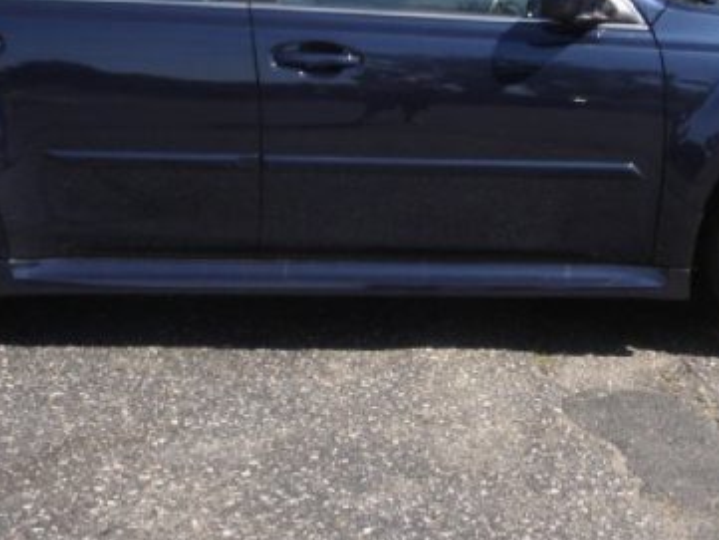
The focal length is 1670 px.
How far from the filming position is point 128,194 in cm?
518

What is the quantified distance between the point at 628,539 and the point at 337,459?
33.7 inches

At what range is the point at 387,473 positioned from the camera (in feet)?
14.6

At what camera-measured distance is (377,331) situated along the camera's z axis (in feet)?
18.5

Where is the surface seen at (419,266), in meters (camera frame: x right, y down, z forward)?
(0.19, -0.01, 5.22)

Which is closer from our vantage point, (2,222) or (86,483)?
(86,483)

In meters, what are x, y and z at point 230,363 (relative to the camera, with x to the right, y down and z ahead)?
(-0.41, 0.29, 5.30)

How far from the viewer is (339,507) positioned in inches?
167

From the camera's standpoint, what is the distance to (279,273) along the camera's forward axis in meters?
5.22

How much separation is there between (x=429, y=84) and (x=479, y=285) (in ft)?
2.12

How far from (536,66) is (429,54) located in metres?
0.33

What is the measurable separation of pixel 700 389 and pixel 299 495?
4.75 ft

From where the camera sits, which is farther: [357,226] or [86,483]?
[357,226]

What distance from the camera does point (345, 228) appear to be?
5.18 metres

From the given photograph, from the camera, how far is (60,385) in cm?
510

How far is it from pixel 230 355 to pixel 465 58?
3.99ft

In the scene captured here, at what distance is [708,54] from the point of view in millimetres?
5118

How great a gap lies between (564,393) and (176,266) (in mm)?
1265

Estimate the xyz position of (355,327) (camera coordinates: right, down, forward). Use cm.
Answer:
(-1, 19, 568)

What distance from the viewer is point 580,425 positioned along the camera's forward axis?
15.7 feet
